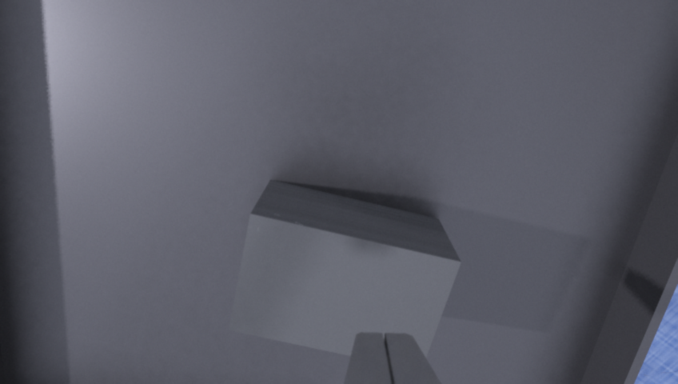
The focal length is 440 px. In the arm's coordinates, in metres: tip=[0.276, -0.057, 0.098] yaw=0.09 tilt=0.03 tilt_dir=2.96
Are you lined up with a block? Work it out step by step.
Block: pixel (340, 270)
Where the gripper would land: (376, 283)
Error right in the image ≈ -0.012 m
Error up in the image ≈ 0.005 m
Image right, in the arm's axes = (cos(yaw), sin(yaw)) = (cos(0.09), sin(0.09)) = (0.996, 0.090)
Image up, in the arm's axes = (-sin(yaw), cos(yaw)) = (-0.090, 0.996)
Move = error right * image right + error up * image up = -0.012 * (0.996, 0.090) + 0.005 * (-0.090, 0.996) = (-0.012, 0.004) m
Target = tip + move = (0.276, -0.057) + (-0.012, 0.004) = (0.264, -0.053) m
Distance to move = sqrt((-0.012)^2 + 0.004^2) = 0.013 m
Lined up (within 0.02 m)? 0.013 < 0.02, so yes
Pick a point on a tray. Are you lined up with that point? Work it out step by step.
Tray: pixel (346, 113)
Where the gripper would land: (376, 283)
Error right in the image ≈ -0.011 m
Error up in the image ≈ 0.048 m
Image right, in the arm's axes = (cos(yaw), sin(yaw)) = (cos(0.09), sin(0.09)) = (0.996, 0.090)
Image up, in the arm's axes = (-sin(yaw), cos(yaw)) = (-0.090, 0.996)
Move = error right * image right + error up * image up = -0.011 * (0.996, 0.090) + 0.048 * (-0.090, 0.996) = (-0.015, 0.047) m
Target = tip + move = (0.276, -0.057) + (-0.015, 0.047) = (0.261, -0.010) m
Distance to move = sqrt((-0.015)^2 + 0.047^2) = 0.049 m
Lined up (within 0.02 m)? 0.049 >= 0.02, so no
